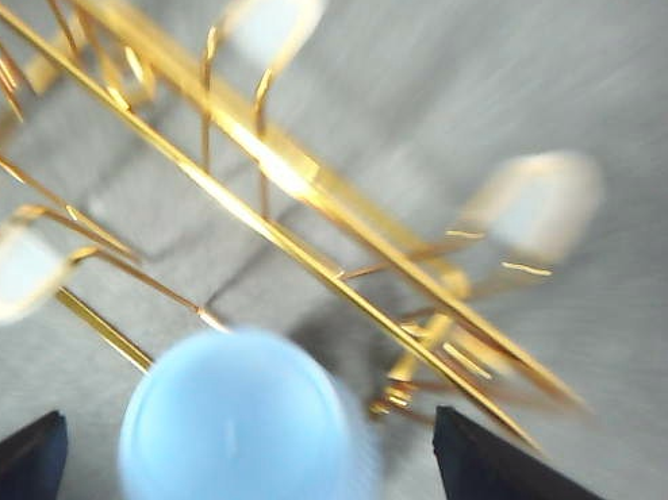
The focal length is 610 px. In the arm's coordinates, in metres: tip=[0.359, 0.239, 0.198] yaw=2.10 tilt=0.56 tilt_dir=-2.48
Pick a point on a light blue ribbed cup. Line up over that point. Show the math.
Light blue ribbed cup: pixel (249, 460)
Where the gripper would land: (261, 424)
Offset right in the picture ≈ -0.002 m
Offset up in the picture ≈ -0.008 m
Picture right, in the arm's axes = (cos(yaw), sin(yaw)) = (cos(2.10), sin(2.10)) = (-0.505, 0.863)
Picture up, in the arm's axes = (-sin(yaw), cos(yaw)) = (-0.863, -0.505)
Move = offset right · picture right + offset up · picture up = -0.002 · (-0.505, 0.863) + (-0.008) · (-0.863, -0.505) = (0.008, 0.002) m
New position = tip + move = (0.359, 0.239) + (0.008, 0.002) = (0.367, 0.241) m
Distance to move = √(0.008² + 0.002²) = 0.008 m
Lined up already (within 0.02 m)? 0.008 < 0.02, so yes
